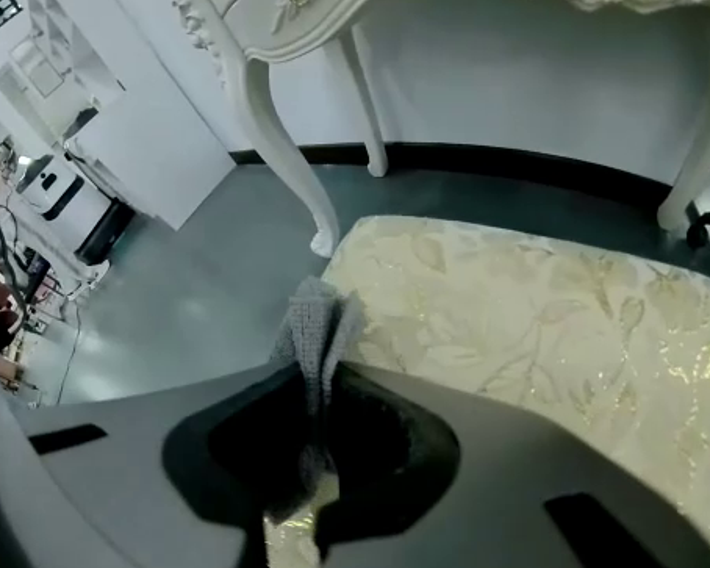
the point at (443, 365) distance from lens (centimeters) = 10.5
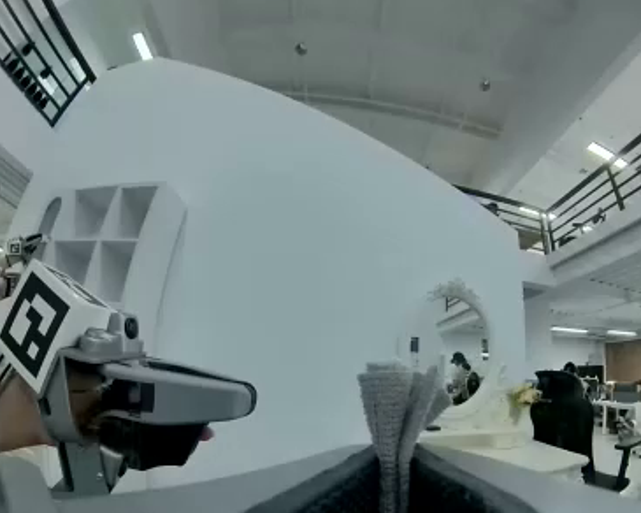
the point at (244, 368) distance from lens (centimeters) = 121.3
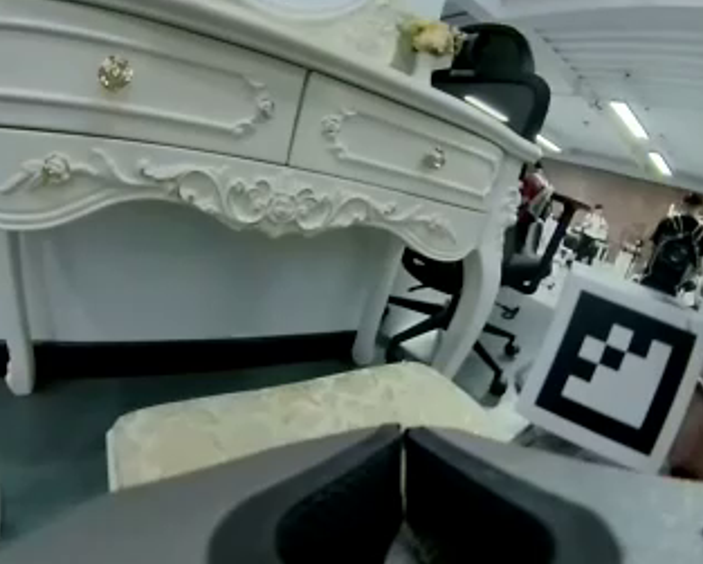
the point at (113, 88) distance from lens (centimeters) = 26.3
